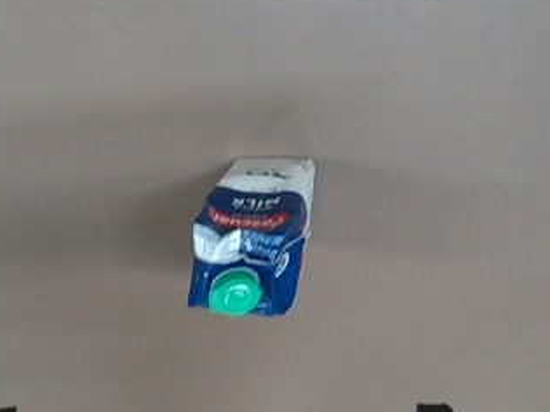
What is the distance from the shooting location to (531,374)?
0.675 metres

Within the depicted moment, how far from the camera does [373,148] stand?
61.6 cm

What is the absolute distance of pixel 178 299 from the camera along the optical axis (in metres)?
0.667

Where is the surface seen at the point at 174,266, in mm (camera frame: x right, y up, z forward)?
(-97, -59, 657)

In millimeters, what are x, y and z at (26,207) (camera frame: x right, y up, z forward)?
(-240, -1, 646)

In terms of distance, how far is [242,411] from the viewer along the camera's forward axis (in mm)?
700

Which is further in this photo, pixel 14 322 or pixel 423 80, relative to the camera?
pixel 14 322

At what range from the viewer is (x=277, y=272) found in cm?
44.2

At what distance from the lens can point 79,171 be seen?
2.077 feet

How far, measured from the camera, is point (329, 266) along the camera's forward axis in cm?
65.1

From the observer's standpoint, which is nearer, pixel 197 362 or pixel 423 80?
pixel 423 80

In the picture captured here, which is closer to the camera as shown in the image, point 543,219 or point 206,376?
point 543,219

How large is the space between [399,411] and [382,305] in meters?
0.118

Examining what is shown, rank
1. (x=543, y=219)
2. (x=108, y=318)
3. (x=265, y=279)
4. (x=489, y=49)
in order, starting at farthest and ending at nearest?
(x=108, y=318) > (x=543, y=219) > (x=489, y=49) > (x=265, y=279)

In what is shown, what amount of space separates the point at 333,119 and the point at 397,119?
5.8 cm

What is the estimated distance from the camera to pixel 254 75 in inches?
23.66

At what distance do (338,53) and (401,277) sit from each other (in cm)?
22.1

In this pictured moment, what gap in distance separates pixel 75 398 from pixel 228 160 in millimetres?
303

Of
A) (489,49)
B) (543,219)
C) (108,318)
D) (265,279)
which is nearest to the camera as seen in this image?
(265,279)

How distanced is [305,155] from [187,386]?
0.883 ft

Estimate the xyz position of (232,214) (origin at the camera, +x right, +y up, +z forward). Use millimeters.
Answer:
(-29, -6, 461)

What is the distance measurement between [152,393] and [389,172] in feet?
1.083

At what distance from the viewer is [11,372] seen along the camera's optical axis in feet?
2.291
